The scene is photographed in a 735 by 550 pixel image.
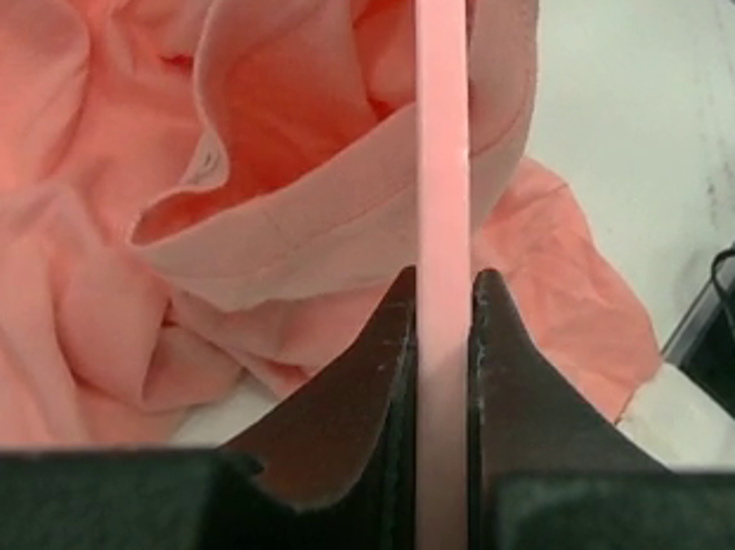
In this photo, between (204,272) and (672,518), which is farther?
(204,272)

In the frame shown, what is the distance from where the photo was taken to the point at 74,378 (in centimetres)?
35.7

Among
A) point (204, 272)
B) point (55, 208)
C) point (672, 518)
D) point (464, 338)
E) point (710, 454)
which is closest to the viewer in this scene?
point (672, 518)

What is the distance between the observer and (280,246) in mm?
265

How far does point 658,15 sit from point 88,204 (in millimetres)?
458

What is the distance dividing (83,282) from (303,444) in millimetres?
281

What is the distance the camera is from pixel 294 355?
37.2 centimetres

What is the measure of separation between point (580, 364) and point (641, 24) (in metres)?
0.310

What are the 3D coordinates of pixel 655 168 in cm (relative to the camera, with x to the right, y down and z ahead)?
(18.1, -6.6, 55.9)

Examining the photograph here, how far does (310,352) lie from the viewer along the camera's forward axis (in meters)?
0.374

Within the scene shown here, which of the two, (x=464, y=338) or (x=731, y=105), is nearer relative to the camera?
(x=464, y=338)

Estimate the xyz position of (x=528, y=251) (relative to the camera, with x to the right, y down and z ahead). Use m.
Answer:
(0.080, -0.012, 0.455)

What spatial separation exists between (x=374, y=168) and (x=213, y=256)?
6.7 centimetres

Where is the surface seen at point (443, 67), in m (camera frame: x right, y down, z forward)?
(0.010, -0.027, 0.117)

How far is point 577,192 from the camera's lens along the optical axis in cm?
52.7

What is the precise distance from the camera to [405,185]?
0.763 feet

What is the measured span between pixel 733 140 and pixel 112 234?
0.428 m

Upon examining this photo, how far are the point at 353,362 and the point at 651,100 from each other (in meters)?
0.533

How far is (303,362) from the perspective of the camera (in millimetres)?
374

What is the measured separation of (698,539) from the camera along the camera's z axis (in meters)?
0.036

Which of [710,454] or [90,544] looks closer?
[90,544]

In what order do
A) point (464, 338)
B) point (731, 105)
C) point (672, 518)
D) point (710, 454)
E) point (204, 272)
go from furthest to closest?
point (731, 105), point (710, 454), point (204, 272), point (464, 338), point (672, 518)

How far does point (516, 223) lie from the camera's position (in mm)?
460
